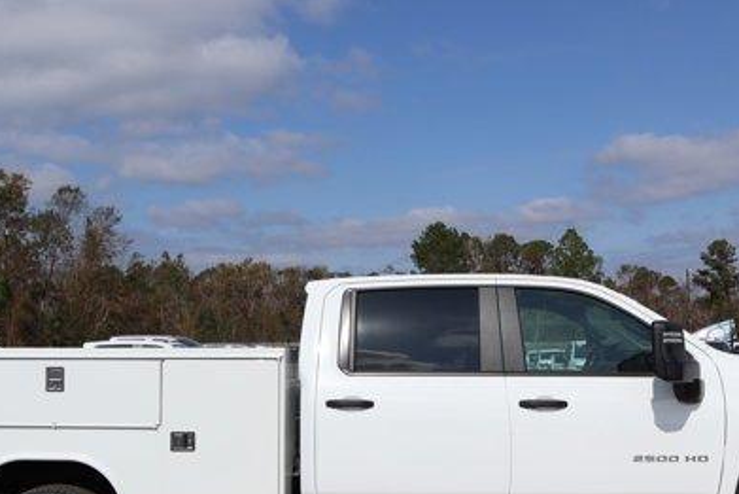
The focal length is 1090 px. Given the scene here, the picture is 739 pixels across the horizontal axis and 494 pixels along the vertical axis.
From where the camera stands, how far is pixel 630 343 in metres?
6.35

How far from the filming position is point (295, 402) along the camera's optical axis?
651cm

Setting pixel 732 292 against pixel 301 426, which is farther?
pixel 732 292

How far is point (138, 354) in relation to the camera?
20.7 ft

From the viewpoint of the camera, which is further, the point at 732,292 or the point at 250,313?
the point at 732,292

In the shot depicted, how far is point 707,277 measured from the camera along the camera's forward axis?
66742 mm

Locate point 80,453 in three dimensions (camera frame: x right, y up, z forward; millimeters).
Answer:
(-1672, -1193, 6340)

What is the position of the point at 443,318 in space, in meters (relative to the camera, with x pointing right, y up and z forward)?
(0.44, -0.43, 6.49)

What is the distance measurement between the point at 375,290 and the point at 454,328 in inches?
21.2

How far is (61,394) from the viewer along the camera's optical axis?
250 inches

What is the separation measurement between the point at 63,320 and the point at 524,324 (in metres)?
42.4

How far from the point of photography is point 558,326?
21.2 feet

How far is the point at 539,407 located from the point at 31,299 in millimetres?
42992

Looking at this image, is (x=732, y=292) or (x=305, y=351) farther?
(x=732, y=292)

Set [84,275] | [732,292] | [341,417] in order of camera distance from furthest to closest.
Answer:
[732,292] → [84,275] → [341,417]

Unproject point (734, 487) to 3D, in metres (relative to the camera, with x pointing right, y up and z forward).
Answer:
(2.10, -1.38, 6.16)

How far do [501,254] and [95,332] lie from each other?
19615 millimetres

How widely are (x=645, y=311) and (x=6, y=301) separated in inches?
1633

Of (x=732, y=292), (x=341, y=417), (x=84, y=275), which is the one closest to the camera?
(x=341, y=417)

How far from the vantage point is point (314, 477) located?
6244 millimetres

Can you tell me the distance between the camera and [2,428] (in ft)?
21.0

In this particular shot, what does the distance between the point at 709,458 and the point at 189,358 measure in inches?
120

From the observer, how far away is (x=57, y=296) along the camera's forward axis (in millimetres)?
46944
